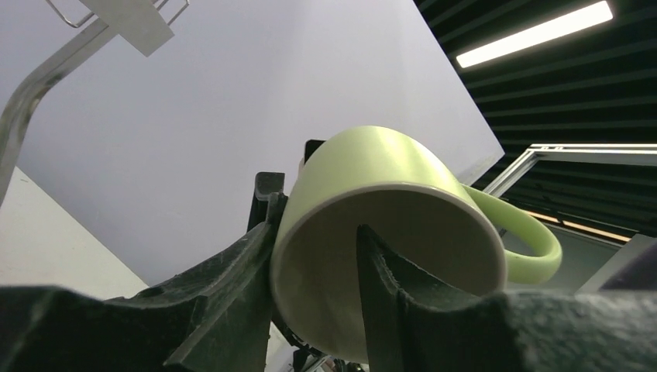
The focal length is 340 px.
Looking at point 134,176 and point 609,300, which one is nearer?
point 609,300

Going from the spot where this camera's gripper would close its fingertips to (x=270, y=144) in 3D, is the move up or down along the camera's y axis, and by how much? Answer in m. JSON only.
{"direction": "up", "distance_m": 0.120}

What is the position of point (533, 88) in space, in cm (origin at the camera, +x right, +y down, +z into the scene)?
(135.9, -66.6, 218.1)

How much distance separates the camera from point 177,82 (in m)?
0.700

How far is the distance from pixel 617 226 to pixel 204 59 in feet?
10.983

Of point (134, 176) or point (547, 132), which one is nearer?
point (134, 176)

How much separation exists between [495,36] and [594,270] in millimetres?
2222

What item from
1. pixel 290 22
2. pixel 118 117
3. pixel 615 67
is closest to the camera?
pixel 118 117

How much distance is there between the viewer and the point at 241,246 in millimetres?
109

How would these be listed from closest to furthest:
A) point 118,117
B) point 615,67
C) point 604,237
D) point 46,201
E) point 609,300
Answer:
point 609,300
point 46,201
point 118,117
point 615,67
point 604,237

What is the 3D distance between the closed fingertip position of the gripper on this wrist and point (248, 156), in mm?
635

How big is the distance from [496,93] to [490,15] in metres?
0.585

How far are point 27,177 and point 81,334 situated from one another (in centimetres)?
78.6

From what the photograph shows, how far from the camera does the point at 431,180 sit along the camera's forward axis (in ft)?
0.340

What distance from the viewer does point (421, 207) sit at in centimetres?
15.9

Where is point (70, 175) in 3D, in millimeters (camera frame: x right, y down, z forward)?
(-521, -30, 675)

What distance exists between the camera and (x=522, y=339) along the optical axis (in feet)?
0.099

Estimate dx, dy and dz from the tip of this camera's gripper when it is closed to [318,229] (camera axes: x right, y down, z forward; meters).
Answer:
(0.001, 0.003, 0.022)

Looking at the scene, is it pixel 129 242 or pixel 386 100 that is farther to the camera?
pixel 386 100

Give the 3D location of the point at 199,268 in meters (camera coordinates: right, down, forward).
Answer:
(-0.035, 0.022, 0.092)

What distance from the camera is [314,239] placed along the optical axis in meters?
0.165

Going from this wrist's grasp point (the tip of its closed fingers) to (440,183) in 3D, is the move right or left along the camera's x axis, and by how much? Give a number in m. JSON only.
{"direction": "right", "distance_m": 0.041}

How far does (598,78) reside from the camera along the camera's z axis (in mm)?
1869

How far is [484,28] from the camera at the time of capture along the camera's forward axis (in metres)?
2.123

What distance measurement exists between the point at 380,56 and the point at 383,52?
13mm

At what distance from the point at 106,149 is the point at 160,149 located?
0.104 m

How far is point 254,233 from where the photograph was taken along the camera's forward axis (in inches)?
4.90
